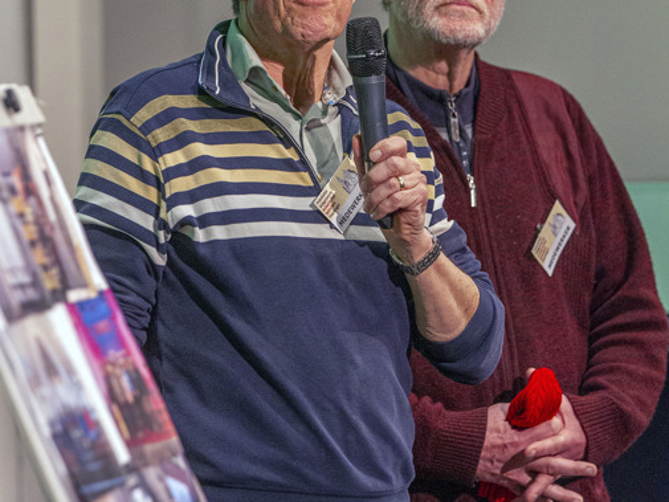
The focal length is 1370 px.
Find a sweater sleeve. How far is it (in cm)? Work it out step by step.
Pixel: (125, 215)
Edge pixels: (111, 101), (141, 342)
Size in pixels = √((141 − 111)² + (342 − 101)²) = 243 px
Physical size ≈ 27.7 cm
Distance from the camera = focal length × physical size ÷ size in pixels = 1370 × 27.7 ÷ 243 = 156.2 cm
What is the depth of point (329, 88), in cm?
175.9
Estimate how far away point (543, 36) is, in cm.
279.2
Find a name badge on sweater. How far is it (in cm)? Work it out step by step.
Pixel: (553, 237)
Edge pixels: (543, 269), (559, 201)
Size in pixels = √((559 − 543)² + (269 − 201)²) = 70 px
Physical size ≈ 10.7 cm
Distance from the camera = focal length × physical size ÷ size in pixels = 1370 × 10.7 ÷ 70 = 209.4 cm
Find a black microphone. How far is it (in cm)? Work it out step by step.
Pixel: (367, 84)
Edge pixels: (362, 17), (383, 227)
Size in pixels = √((383 − 362)² + (227 − 17)²) = 211 px
Physical size ≈ 23.6 cm
Distance from the camera = focal length × physical size ÷ size in pixels = 1370 × 23.6 ÷ 211 = 153.2 cm
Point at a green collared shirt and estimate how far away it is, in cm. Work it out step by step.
Pixel: (284, 111)
Edge pixels: (228, 39), (342, 151)
Size in pixels = √((342 − 228)² + (151 − 39)²) = 160 px
Physical size ≈ 19.7 cm
Distance from the camera = focal length × physical size ÷ size in pixels = 1370 × 19.7 ÷ 160 = 168.7 cm
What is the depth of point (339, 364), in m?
1.601
